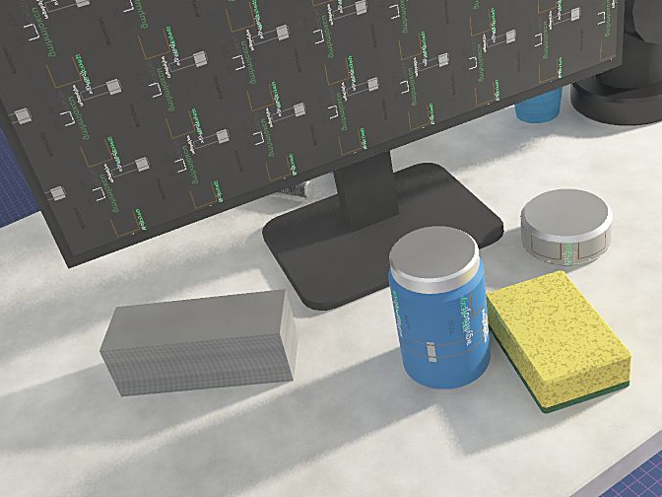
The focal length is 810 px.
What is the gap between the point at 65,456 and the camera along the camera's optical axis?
680mm

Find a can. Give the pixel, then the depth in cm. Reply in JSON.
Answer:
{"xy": [566, 227], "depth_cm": 74.8}

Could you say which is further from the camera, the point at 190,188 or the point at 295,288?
the point at 295,288

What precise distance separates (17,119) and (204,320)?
8.72 inches

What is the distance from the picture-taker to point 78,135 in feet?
2.196

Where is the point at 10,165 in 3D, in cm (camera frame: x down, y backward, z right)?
(-28.1, -275.3, -108.3)

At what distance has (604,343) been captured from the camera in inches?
24.60

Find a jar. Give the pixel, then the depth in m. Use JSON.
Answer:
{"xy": [440, 307], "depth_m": 0.603}

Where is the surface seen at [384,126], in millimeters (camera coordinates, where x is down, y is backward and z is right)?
(-117, -778, 52)

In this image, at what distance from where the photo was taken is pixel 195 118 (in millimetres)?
701

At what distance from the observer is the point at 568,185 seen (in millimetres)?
859

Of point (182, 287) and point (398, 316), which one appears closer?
point (398, 316)

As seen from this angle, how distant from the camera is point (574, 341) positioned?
632mm

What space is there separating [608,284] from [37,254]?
620 millimetres

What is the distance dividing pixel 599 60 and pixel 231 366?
1.609ft

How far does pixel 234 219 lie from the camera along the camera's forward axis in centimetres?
91.9

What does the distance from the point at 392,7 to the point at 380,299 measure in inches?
10.49

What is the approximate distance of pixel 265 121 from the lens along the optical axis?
2.386ft

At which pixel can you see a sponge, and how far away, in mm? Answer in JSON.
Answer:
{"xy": [557, 341], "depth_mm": 635}

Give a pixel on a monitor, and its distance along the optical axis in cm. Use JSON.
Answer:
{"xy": [266, 113], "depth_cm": 72.4}

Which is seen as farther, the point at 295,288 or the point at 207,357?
the point at 295,288
